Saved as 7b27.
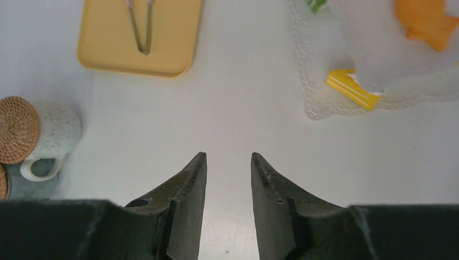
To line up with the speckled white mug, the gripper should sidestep left.
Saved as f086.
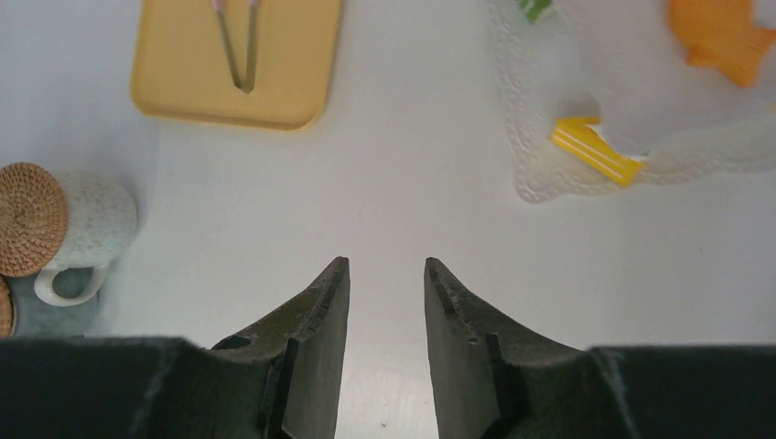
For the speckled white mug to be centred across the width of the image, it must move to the right.
